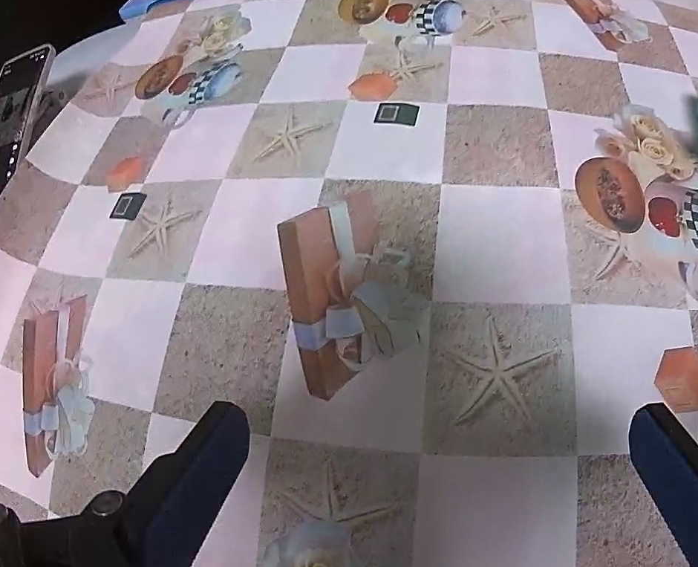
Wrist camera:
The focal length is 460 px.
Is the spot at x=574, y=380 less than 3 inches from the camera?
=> no
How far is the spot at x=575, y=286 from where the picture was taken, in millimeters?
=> about 187 millimeters
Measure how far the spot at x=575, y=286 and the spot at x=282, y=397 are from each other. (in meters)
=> about 0.137 meters
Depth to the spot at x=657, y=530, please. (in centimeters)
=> about 12.9 centimeters
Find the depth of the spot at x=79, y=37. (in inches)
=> about 18.2 inches
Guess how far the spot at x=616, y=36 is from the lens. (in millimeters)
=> about 269 millimeters
